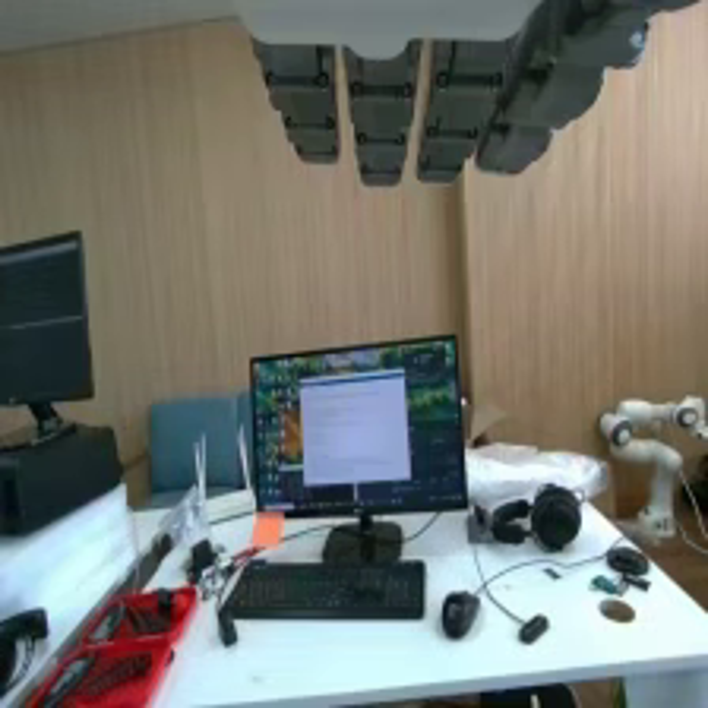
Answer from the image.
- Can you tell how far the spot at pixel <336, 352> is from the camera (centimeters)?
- about 110.6 centimeters
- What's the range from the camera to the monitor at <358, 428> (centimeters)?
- about 109.0 centimeters
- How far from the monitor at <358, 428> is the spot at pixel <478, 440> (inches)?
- about 51.5 inches
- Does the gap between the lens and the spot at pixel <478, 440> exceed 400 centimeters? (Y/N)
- N
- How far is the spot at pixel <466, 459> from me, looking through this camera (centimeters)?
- about 104.7 centimeters
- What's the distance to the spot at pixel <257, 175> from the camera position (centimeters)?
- about 265.6 centimeters
